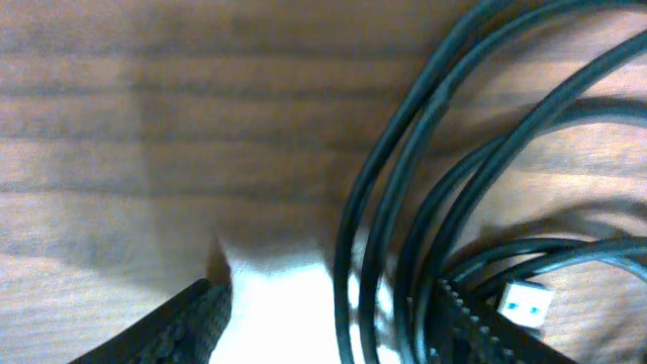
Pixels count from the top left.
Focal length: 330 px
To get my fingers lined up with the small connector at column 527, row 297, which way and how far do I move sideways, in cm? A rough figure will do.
6 cm to the right.
